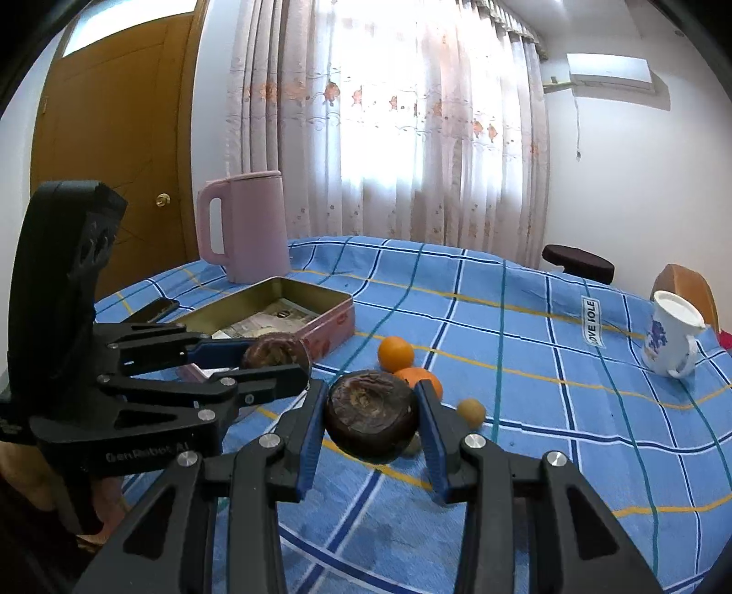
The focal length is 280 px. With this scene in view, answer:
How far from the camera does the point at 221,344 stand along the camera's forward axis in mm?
151

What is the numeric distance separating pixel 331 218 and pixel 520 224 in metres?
1.587

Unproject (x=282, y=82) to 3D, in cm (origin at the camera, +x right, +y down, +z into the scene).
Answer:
(-35.5, -95.6, 82.1)

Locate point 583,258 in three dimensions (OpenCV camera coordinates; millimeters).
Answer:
(1568, -412, 1581)

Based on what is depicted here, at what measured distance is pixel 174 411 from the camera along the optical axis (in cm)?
8.0

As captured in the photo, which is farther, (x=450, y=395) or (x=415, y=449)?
(x=450, y=395)

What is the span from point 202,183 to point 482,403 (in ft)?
3.881

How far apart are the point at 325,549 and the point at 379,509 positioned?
4.4cm

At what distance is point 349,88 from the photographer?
37.75 inches

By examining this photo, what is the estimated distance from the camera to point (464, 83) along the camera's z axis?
45.74 inches

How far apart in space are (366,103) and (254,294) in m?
1.189

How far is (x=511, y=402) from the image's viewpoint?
0.229 m

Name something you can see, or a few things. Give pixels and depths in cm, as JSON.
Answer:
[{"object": "dark phone", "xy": [158, 308], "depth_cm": 38.9}]

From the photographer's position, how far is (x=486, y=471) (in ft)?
0.205

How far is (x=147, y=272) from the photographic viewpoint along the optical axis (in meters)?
0.883

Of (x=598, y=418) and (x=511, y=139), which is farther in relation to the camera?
(x=511, y=139)

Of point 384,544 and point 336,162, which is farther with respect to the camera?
point 336,162

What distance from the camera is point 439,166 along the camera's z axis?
129.6 cm
